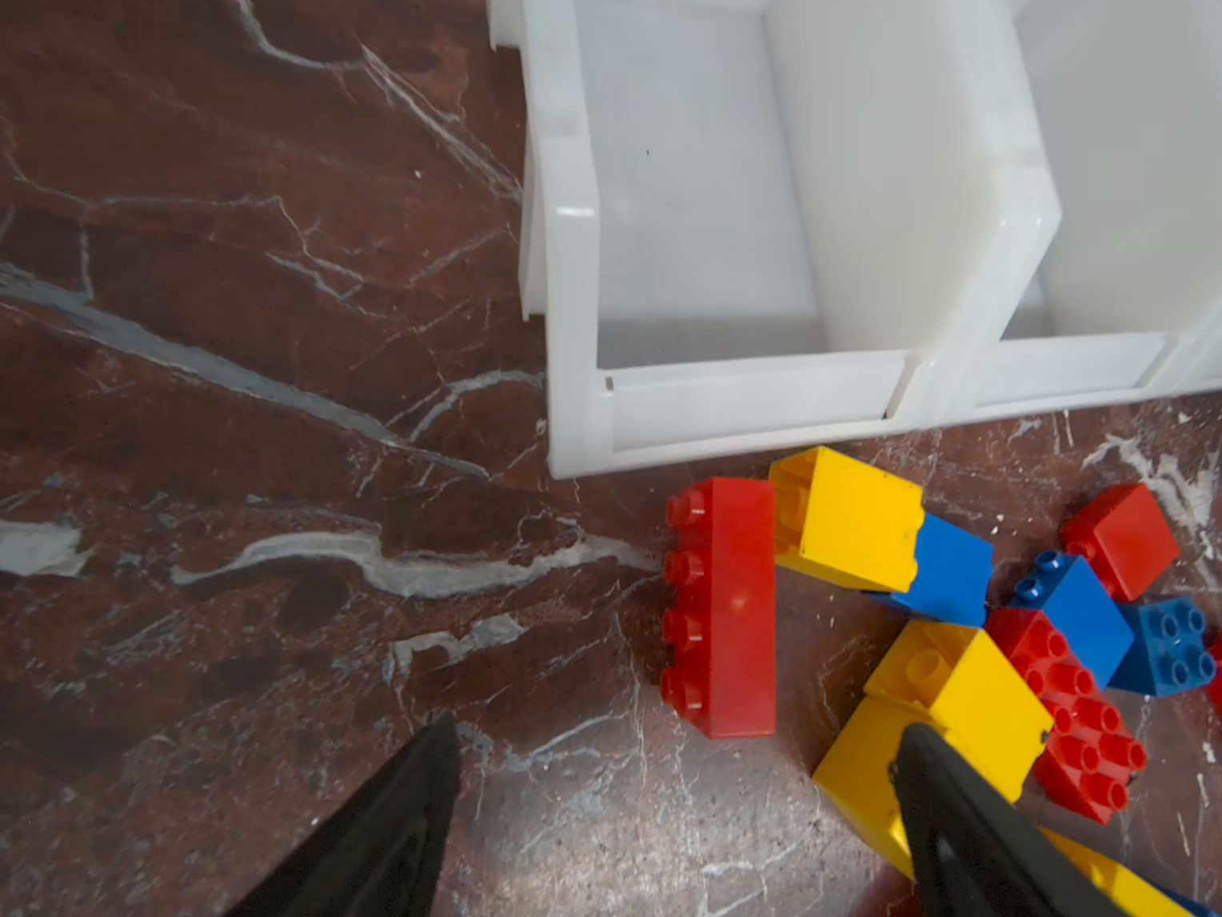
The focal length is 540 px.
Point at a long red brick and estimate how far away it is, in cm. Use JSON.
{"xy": [728, 611], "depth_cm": 14.5}
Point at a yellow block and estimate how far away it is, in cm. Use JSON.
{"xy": [967, 693], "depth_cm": 16.4}
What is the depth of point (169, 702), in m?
0.130
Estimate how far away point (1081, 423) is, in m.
0.244
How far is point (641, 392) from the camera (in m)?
0.135
